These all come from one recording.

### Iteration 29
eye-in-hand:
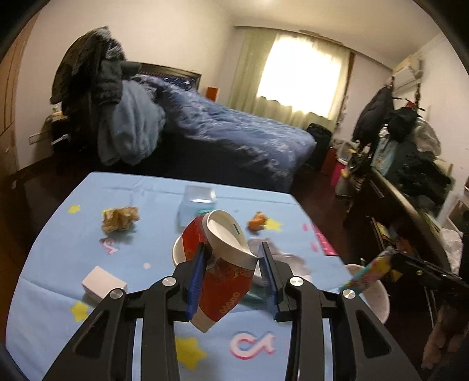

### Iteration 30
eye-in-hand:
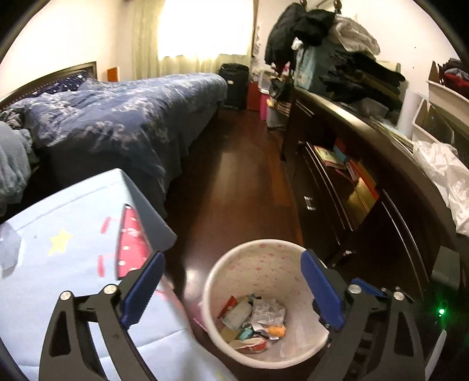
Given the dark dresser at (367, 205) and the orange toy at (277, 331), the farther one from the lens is the dark dresser.
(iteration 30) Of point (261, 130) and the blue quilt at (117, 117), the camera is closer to the blue quilt at (117, 117).
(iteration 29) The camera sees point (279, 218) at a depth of 39.3 cm.
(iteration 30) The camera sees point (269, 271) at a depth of 36.6 cm.
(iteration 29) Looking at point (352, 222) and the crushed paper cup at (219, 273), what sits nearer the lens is the crushed paper cup at (219, 273).
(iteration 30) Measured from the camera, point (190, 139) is 102.5 cm away.
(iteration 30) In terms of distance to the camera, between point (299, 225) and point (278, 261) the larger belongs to point (299, 225).
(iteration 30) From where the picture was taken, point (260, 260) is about 33.8 cm away.
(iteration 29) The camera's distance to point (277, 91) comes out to 275.8 cm.
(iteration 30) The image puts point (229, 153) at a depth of 142.7 cm.
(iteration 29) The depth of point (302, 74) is 240.1 cm.
